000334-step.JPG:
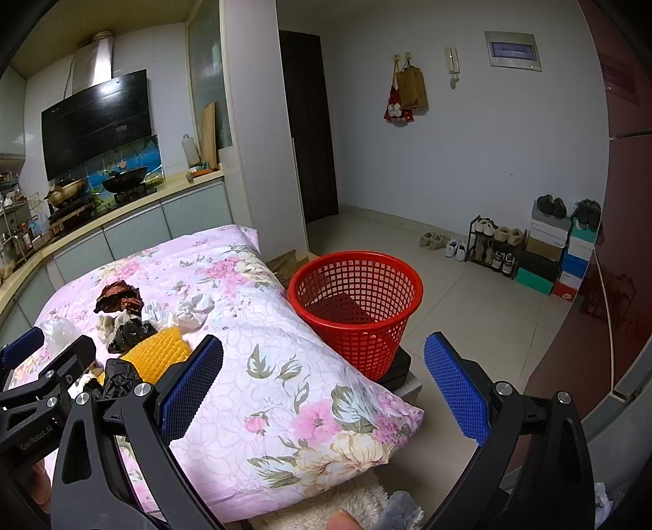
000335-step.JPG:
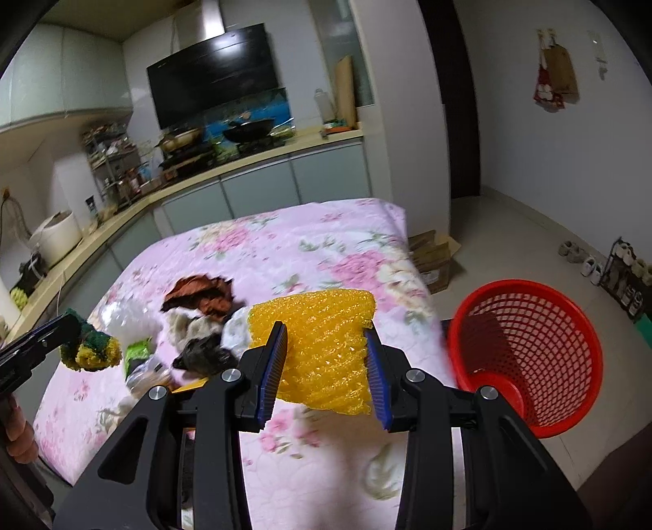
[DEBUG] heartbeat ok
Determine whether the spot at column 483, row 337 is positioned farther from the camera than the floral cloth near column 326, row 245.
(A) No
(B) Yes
A
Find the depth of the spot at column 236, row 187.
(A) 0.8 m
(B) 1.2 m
B
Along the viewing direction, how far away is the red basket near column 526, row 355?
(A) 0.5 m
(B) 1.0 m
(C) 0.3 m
C
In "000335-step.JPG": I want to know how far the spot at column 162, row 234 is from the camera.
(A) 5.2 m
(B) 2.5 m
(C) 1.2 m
C
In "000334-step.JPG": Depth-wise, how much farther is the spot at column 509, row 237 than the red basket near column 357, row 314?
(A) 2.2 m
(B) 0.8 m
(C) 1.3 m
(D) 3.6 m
B
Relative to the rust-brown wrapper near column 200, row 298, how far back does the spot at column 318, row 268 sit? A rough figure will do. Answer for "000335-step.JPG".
0.1 m
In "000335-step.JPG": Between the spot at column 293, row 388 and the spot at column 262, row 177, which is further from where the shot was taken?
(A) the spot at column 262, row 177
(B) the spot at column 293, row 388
A
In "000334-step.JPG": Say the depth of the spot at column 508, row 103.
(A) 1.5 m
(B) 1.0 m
B
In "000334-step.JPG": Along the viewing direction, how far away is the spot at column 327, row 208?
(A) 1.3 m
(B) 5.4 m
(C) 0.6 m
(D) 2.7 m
D
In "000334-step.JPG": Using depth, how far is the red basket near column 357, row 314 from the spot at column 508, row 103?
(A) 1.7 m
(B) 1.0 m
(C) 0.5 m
A
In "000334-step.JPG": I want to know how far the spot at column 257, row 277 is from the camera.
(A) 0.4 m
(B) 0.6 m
A
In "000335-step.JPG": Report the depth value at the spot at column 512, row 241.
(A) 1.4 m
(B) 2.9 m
A
